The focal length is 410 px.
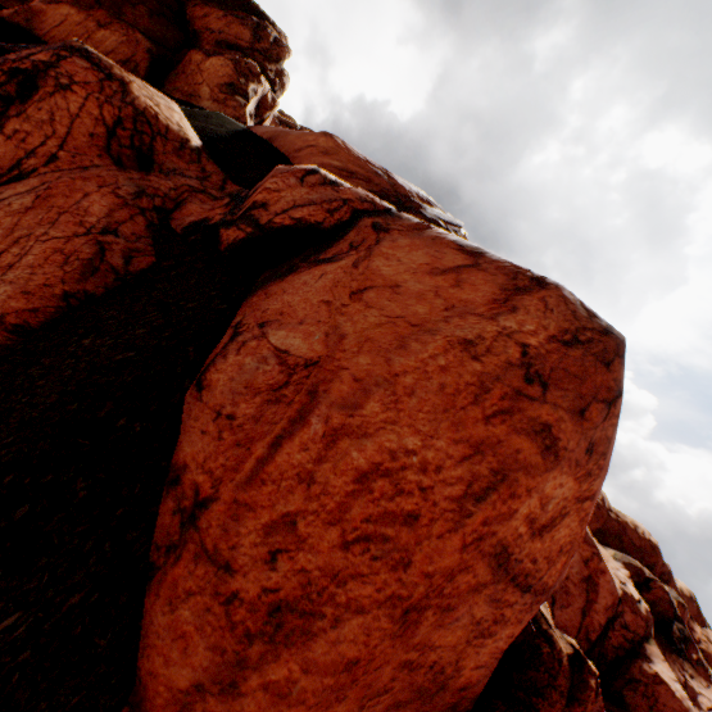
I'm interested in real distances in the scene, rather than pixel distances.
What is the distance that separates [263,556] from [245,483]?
54cm

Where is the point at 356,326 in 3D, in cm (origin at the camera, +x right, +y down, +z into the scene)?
(0, -28, 380)

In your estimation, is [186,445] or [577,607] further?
[577,607]

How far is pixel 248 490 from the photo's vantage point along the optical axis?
3203 mm

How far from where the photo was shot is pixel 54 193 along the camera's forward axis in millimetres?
5362

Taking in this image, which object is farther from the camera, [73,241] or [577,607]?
[577,607]

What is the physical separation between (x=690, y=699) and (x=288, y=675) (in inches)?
1893

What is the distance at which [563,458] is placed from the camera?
342 cm

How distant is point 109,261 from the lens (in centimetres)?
474

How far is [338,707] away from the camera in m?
2.97

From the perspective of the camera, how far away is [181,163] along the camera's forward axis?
6588mm

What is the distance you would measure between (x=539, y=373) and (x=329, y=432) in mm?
1750

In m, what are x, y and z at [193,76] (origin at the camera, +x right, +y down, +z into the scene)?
(-7.07, -12.16, 16.87)

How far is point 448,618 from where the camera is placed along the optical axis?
3.28 m

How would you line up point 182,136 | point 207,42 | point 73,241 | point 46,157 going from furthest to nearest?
point 207,42, point 182,136, point 46,157, point 73,241

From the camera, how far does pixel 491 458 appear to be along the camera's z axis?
320 centimetres

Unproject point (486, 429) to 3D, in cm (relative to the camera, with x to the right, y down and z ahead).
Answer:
(100, 55, 324)

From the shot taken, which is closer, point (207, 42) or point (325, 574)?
point (325, 574)

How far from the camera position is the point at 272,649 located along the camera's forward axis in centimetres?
293

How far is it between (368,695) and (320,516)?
4.46 feet

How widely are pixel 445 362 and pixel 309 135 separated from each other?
8.10 metres

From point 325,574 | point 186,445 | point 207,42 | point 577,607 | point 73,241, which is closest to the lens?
point 325,574

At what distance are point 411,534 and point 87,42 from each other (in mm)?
23450
